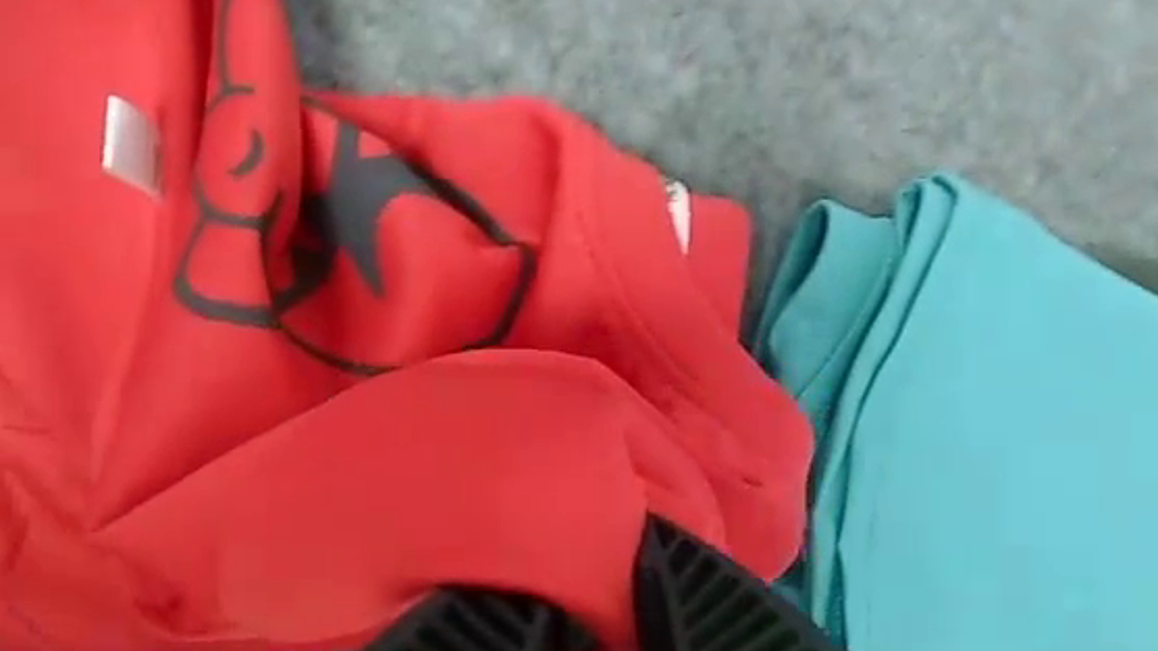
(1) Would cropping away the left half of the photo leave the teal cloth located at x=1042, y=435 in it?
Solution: Yes
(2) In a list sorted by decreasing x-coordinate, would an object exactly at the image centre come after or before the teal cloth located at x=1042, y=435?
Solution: After
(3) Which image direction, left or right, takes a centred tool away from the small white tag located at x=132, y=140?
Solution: Right
